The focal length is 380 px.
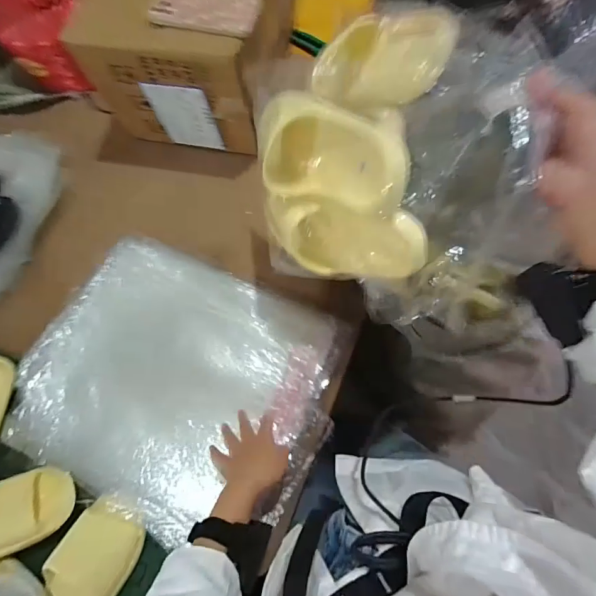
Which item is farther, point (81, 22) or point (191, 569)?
point (81, 22)

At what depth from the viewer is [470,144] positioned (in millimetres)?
323

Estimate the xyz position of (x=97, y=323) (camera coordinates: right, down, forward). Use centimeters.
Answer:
(-34.1, 4.3, 66.1)

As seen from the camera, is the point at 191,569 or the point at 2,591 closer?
the point at 191,569

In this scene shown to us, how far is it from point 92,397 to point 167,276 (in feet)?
0.747

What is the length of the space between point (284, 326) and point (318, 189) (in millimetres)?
313

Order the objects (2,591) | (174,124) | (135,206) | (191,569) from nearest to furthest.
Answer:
(191,569)
(2,591)
(174,124)
(135,206)

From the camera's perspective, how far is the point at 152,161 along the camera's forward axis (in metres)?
0.897

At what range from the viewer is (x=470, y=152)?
327 millimetres

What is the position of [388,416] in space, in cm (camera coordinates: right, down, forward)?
(25.3, 33.1, 107.6)

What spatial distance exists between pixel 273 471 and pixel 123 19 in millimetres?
686

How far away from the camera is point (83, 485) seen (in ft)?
1.952

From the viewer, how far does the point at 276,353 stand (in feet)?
2.080

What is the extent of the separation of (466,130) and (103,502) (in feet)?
2.209

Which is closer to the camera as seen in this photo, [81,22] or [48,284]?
[81,22]

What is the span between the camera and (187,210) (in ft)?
3.314

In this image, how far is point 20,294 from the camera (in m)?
0.737

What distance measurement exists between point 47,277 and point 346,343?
604 mm

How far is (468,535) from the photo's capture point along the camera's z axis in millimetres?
229

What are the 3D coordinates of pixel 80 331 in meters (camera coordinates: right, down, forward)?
(-0.367, 0.057, 0.660)

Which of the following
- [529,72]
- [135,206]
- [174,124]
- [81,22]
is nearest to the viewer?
[529,72]

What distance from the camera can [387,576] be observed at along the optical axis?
12.51 inches

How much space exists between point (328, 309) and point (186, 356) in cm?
25.6
